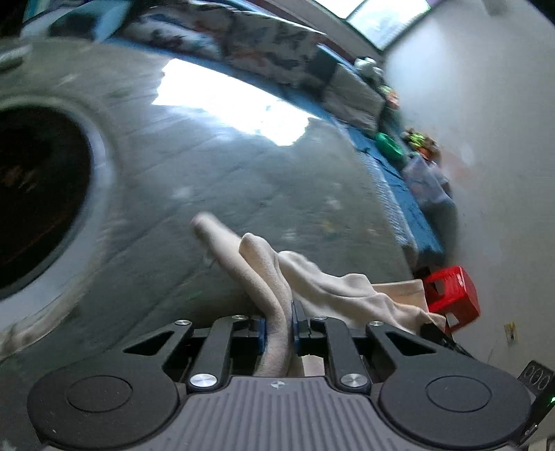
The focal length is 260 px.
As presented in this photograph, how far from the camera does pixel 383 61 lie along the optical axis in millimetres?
2250

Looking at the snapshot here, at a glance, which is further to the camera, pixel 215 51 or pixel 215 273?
pixel 215 51

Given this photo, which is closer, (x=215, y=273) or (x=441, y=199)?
(x=215, y=273)

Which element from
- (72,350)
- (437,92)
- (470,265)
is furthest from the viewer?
(437,92)

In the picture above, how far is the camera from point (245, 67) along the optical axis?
1325 millimetres

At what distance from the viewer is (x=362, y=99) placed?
1811mm

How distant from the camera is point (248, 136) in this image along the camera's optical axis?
353 mm

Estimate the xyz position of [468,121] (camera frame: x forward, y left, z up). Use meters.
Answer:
(1.561, -1.623, 1.049)

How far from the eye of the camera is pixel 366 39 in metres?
2.02

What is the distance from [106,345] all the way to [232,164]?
24.1cm

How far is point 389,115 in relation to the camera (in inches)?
81.05

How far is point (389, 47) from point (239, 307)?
334.6 centimetres

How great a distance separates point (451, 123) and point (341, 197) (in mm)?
2149

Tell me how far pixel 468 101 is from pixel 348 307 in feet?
8.11

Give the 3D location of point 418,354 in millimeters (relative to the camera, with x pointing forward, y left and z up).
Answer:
(76, -50, -39)

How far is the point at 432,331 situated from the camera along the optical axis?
22.9cm

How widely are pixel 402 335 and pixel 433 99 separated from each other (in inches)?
104.15

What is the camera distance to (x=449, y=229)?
1.75 m

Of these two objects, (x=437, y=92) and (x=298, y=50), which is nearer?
(x=298, y=50)

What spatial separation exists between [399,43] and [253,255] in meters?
3.31

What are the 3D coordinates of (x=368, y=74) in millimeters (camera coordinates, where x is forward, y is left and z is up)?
(1794, -790, 1492)

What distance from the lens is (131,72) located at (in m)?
0.28

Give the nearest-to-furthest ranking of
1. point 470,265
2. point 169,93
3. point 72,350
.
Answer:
point 72,350, point 169,93, point 470,265
